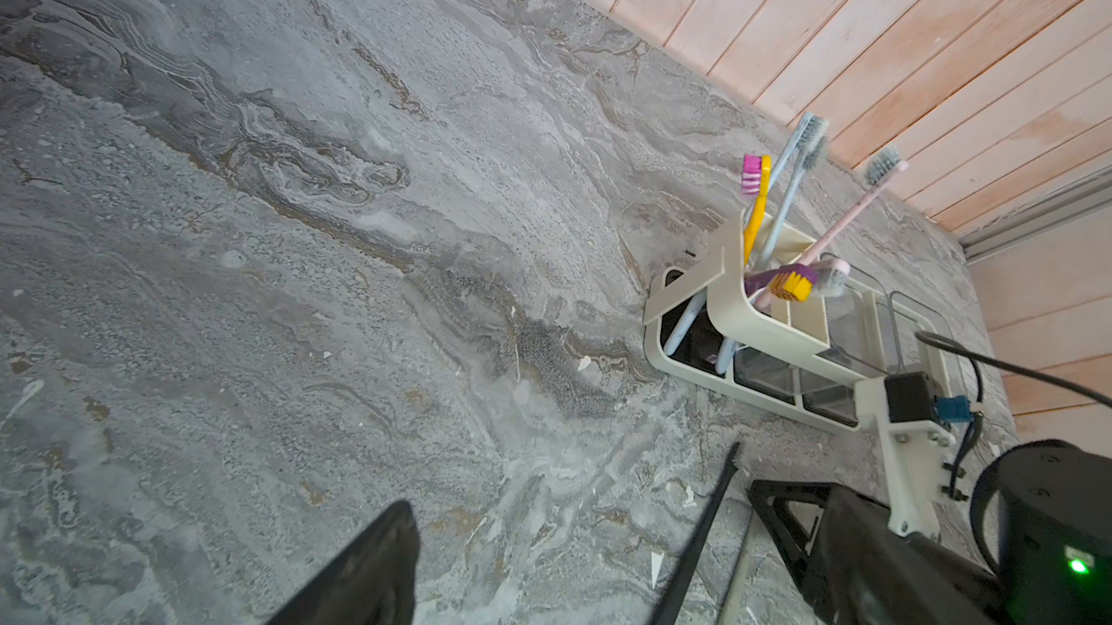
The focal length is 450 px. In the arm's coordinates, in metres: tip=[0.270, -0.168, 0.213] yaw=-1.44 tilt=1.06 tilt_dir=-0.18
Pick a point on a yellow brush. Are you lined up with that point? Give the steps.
Yellow brush: pixel (761, 203)
Spot straight below the gripper: (442, 523)
Offset right in the image ≈ 0.126 m
Offset up in the image ≈ 0.153 m
Image right, in the arm's axes = (cos(yaw), sin(yaw)) = (cos(-1.44), sin(-1.44)) = (0.130, -0.991)
Image up, in the arm's axes = (-sin(yaw), cos(yaw)) = (0.991, 0.130)
Move = offset right × image right + offset up × image up = 0.126 × (0.130, -0.991) + 0.153 × (0.991, 0.130) = (0.168, -0.105) m
Goal = tip + move = (0.270, -0.168) + (0.168, -0.105) = (0.438, -0.273) m
Length of the move = √(0.168² + (-0.105)²) = 0.198 m
Lined up (within 0.02 m)? 0.198 ≥ 0.02, so no
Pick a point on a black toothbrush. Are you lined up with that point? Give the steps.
Black toothbrush: pixel (662, 622)
Spot straight below the gripper: (442, 523)
Offset right in the image ≈ 0.141 m
Offset up in the image ≈ -0.050 m
Image right, in the arm's axes = (cos(yaw), sin(yaw)) = (cos(-1.44), sin(-1.44)) = (0.130, -0.991)
Image up, in the arm's axes = (-sin(yaw), cos(yaw)) = (0.991, 0.130)
Move = offset right × image right + offset up × image up = 0.141 × (0.130, -0.991) + (-0.050) × (0.991, 0.130) = (-0.031, -0.146) m
Goal = tip + move = (0.270, -0.168) + (-0.031, -0.146) = (0.239, -0.314) m
Length of the move = √((-0.031)² + (-0.146)²) = 0.149 m
Lined up (within 0.02 m)? 0.149 ≥ 0.02, so no
